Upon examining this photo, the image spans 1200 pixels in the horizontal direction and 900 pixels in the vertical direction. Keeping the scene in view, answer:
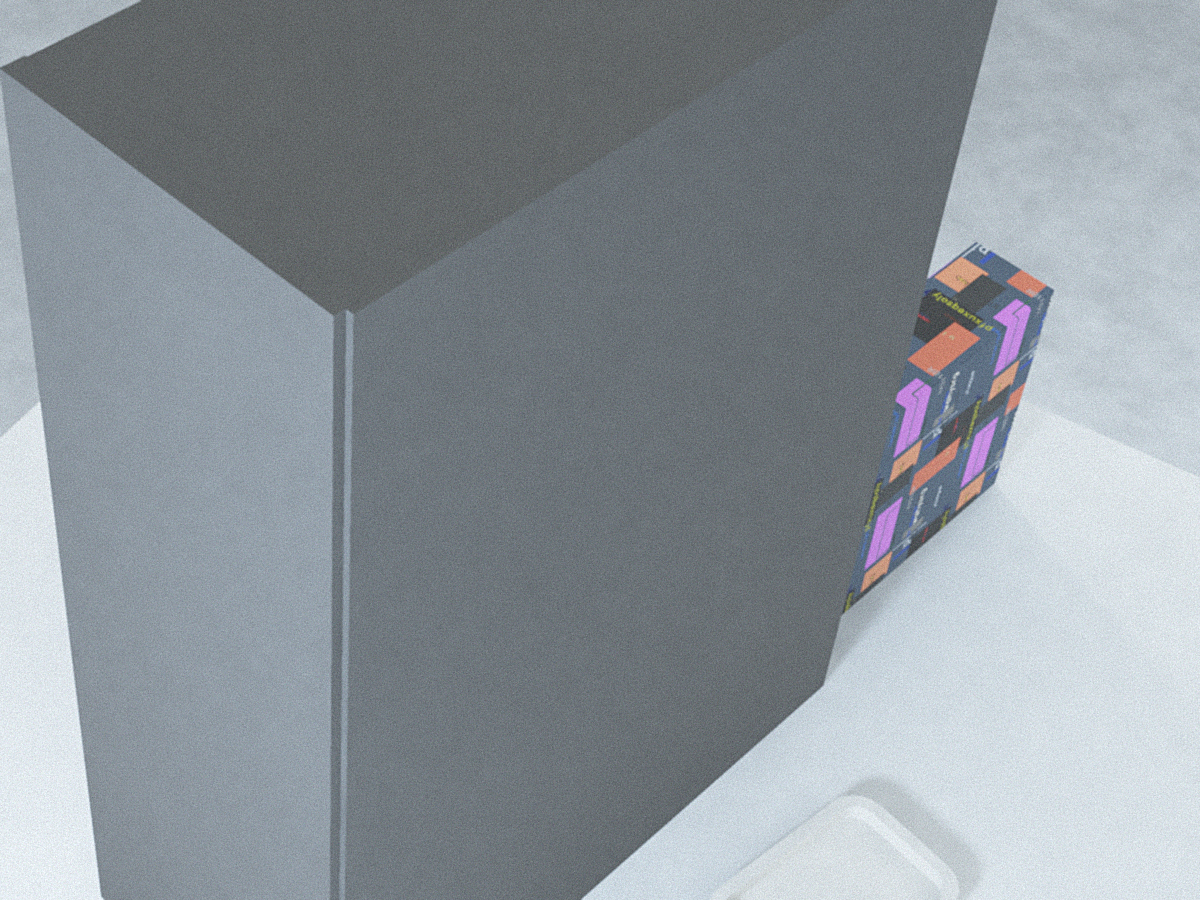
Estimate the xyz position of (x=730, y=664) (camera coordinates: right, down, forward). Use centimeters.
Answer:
(7.1, 11.7, 126.4)

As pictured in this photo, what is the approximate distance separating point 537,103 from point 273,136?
0.101 meters

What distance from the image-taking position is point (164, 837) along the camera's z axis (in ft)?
3.777

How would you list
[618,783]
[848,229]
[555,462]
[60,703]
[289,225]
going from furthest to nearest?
[60,703], [618,783], [848,229], [555,462], [289,225]

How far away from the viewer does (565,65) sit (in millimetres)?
895

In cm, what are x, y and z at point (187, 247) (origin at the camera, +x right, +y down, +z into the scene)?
(-14.8, -7.3, 83.3)

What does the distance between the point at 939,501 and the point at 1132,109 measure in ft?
5.194

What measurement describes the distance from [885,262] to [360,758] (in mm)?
352

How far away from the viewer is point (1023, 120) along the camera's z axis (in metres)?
2.882

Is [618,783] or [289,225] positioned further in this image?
[618,783]

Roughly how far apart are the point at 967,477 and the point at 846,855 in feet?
0.940

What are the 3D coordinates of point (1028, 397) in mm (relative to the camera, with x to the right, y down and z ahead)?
(468, -57, 2539)

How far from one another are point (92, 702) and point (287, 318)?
38.4 cm

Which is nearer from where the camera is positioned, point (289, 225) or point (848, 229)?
point (289, 225)

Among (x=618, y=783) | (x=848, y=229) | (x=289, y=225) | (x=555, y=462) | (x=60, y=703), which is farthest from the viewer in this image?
(x=60, y=703)

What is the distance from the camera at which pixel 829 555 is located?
4.228 feet

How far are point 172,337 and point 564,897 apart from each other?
506mm

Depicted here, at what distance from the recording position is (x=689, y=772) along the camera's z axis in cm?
131.1

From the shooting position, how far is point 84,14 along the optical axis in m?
2.865

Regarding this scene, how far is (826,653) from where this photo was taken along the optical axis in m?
1.380

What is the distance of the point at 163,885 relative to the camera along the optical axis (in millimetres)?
1187

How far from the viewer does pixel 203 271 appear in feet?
2.734

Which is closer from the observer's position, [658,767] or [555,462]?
[555,462]
